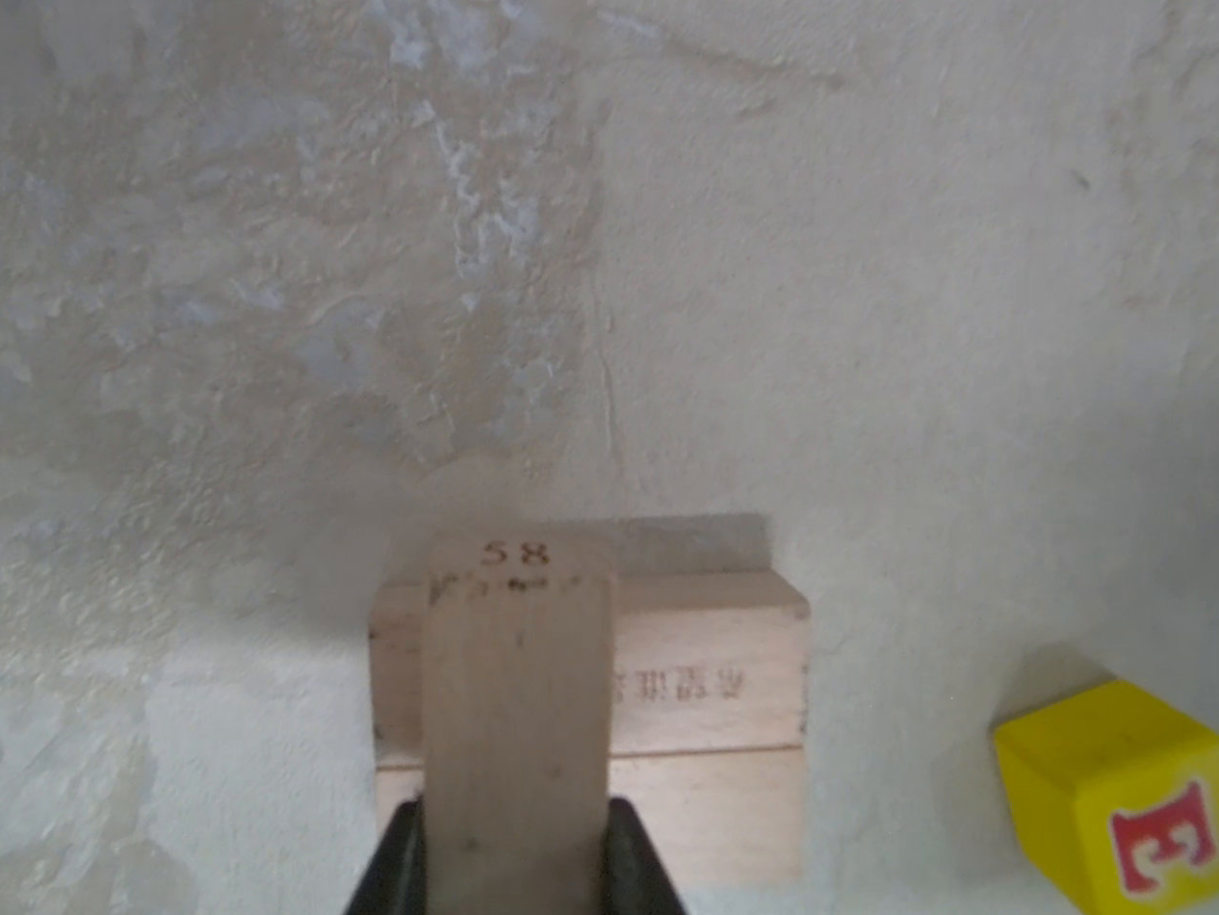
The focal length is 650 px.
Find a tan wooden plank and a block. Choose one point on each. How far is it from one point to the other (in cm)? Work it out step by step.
Tan wooden plank: at (715, 802), depth: about 11.3 cm
Block: at (1120, 778), depth: about 11.2 cm
Difference in the image plane: about 7.0 cm
Depth difference = 11.3 - 11.2 = 0.1 cm
Distance = sqrt(difference in the image plane^2 + depth difference^2) = sqrt(7.0^2 + 0.1^2) = 7.0 cm
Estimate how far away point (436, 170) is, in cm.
11.3
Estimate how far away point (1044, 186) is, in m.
0.118
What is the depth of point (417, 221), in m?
0.114
